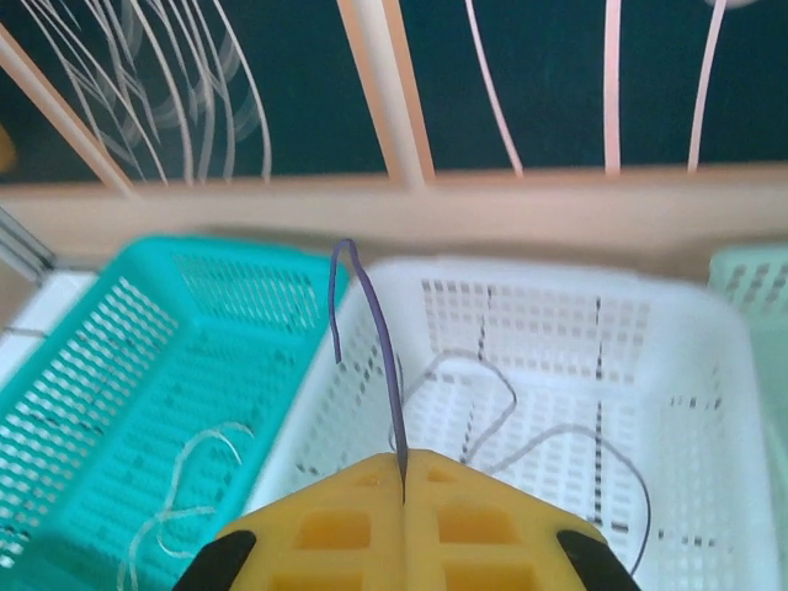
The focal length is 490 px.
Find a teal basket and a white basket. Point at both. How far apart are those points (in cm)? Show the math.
Teal basket: pixel (195, 335), depth ≈ 52.9 cm
White basket: pixel (669, 394), depth ≈ 34.0 cm
Offset in the image plane ≈ 41.2 cm
Depth offset = 52.9 - 34.0 = 18.9 cm
Distance = sqrt(offset in the image plane^2 + depth offset^2) = sqrt(41.2^2 + 18.9^2) = 45.3 cm
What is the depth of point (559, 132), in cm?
36.6
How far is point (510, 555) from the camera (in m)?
0.058
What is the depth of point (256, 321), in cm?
50.2
